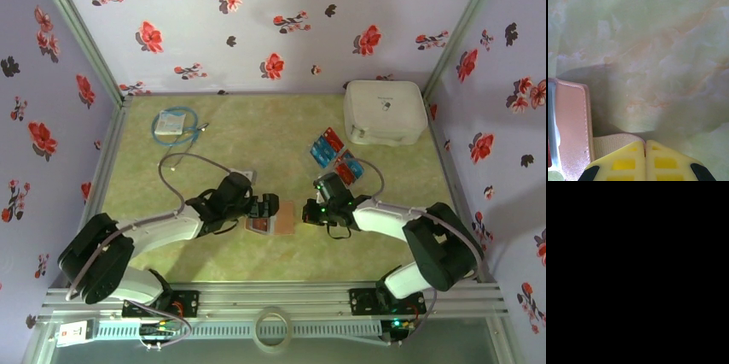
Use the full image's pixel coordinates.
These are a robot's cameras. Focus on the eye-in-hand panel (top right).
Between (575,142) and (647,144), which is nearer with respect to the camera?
(647,144)

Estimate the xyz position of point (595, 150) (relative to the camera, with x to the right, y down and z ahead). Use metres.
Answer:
(-0.037, 0.051, 0.127)

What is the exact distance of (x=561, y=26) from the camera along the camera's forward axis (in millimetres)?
141

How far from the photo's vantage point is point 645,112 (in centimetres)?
10.2

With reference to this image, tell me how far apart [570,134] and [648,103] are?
7.9 cm

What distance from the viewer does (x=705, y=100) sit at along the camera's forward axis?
0.268 ft

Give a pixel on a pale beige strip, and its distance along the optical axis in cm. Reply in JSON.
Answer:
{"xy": [616, 145], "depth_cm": 11.6}

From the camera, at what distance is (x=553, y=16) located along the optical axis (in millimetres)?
146

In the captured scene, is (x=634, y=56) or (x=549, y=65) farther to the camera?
(x=549, y=65)

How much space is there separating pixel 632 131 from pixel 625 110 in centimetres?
1.7

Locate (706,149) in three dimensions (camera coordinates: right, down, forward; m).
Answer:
(0.040, 0.034, 0.084)

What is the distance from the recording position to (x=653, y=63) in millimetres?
96

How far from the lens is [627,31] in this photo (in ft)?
0.341

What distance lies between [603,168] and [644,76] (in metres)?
0.060

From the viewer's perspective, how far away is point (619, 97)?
0.113 meters

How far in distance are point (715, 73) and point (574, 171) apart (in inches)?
5.57

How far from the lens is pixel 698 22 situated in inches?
3.14

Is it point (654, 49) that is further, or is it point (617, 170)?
point (654, 49)
